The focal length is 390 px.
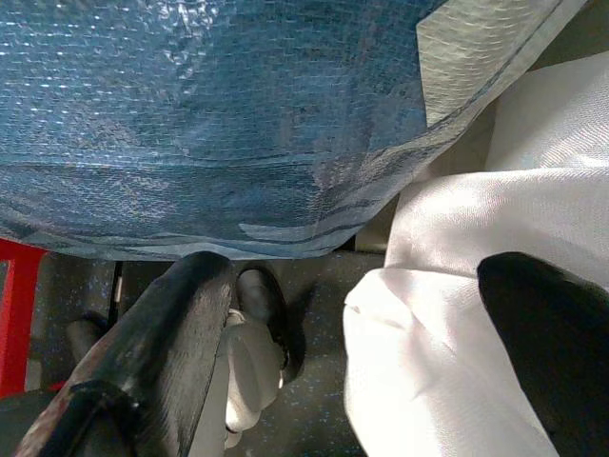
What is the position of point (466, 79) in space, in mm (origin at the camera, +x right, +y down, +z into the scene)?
(46, -41, 109)

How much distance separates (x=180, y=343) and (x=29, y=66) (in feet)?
0.253

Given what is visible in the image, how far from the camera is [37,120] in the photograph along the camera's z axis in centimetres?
11.0

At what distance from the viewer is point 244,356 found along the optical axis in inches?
11.56

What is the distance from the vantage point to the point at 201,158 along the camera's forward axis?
5.14 inches

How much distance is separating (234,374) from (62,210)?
148 millimetres

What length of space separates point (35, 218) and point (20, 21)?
0.162 metres

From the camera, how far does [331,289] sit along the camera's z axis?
61.2cm

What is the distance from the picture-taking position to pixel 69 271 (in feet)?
2.000

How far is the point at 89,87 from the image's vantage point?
0.322ft

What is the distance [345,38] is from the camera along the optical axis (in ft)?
0.292

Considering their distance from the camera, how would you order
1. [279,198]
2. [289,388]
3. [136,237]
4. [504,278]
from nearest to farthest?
[504,278]
[279,198]
[136,237]
[289,388]

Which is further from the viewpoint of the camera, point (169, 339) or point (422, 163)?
point (422, 163)

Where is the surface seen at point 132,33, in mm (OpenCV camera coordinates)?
(-38, -42, 84)

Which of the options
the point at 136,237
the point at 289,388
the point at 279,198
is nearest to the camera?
the point at 279,198

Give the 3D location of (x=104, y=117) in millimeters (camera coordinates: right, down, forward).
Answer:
(-58, -31, 110)

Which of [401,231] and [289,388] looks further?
[289,388]

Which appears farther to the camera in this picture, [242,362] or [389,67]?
[242,362]

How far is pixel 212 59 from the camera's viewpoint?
0.091 m

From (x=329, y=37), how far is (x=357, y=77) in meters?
0.016

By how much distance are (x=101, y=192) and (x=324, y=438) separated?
1.971 feet

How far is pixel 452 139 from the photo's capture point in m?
0.158

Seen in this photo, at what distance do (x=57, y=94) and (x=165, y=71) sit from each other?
3.2 cm
